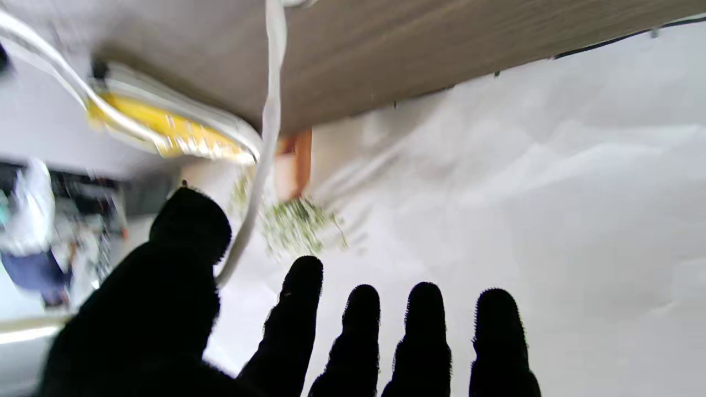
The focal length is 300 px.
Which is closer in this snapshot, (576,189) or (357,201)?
(576,189)

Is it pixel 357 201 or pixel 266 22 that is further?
pixel 357 201

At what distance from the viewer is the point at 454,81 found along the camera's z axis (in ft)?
1.051

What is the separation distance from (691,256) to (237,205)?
0.558 meters

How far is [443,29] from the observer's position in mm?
258

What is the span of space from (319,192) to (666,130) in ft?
1.169

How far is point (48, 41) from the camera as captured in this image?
0.286 metres

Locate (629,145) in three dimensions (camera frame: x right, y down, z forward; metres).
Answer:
(0.233, -0.056, 0.241)

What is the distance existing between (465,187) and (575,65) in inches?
5.48

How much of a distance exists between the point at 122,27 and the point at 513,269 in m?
0.432

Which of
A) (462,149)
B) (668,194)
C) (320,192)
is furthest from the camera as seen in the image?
(320,192)

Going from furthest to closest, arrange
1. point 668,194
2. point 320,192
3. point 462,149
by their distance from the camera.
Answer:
point 320,192
point 462,149
point 668,194

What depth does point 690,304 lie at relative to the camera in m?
0.216

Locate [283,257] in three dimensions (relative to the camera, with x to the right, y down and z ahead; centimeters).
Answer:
(-9.3, 6.9, 48.2)

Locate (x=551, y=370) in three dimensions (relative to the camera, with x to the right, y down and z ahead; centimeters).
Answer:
(18.6, 13.9, 26.5)

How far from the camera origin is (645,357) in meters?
0.228

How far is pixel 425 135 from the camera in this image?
34.6 cm

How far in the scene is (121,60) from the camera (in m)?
0.324

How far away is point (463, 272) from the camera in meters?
0.315

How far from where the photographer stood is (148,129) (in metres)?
0.382

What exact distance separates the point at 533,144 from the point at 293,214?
0.327m

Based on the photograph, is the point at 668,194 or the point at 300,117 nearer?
the point at 668,194

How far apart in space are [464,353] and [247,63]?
38.6 cm
